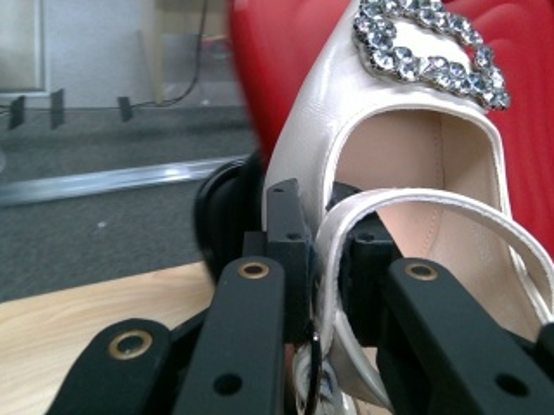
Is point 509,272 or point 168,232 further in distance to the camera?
point 168,232

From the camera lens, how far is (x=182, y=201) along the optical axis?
4.503 feet

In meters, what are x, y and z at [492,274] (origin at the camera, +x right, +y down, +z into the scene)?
(0.083, 0.026, 0.145)

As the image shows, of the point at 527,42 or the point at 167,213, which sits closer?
the point at 527,42

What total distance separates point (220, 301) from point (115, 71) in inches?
72.90

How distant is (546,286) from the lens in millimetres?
134

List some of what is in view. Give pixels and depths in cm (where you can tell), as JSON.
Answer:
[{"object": "rhinestone buckle", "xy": [430, 42]}, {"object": "cream slingback shoe", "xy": [430, 173], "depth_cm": 18.1}]

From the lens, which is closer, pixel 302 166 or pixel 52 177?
pixel 302 166

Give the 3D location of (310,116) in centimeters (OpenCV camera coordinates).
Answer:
(1.3, -3.4, 14.2)

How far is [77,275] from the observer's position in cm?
113.3

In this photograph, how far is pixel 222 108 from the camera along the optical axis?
170.9 cm

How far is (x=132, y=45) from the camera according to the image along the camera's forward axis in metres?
1.790

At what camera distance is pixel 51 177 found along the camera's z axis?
1.294 m

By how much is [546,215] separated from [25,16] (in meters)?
2.153

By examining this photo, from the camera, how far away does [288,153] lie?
142mm

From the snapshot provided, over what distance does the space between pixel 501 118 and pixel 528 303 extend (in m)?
0.187

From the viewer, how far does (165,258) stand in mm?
1233

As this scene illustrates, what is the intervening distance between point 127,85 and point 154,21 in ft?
1.221
